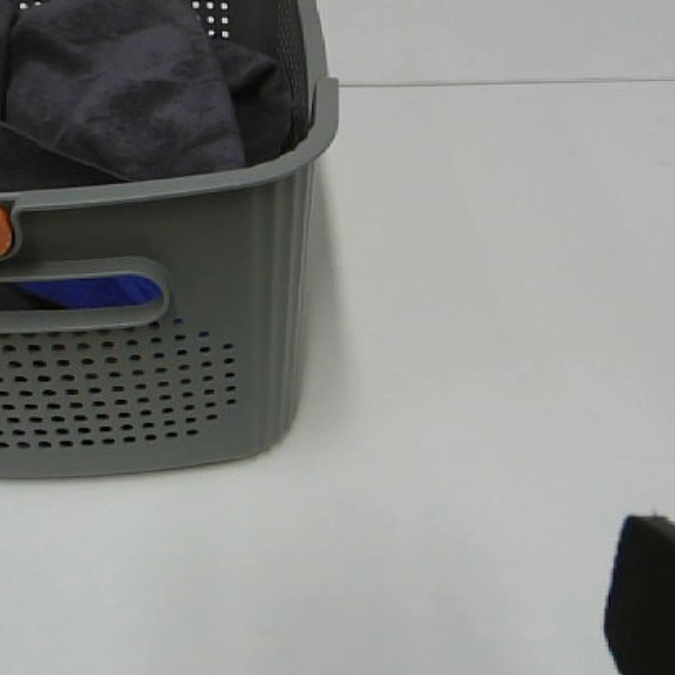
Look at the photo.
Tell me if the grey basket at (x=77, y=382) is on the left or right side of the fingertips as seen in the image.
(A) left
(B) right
A
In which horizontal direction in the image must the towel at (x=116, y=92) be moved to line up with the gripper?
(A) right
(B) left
A
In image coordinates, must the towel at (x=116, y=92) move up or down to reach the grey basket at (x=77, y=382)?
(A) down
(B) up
A
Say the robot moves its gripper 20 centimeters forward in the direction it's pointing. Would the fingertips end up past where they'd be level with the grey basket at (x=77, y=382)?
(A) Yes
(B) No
B
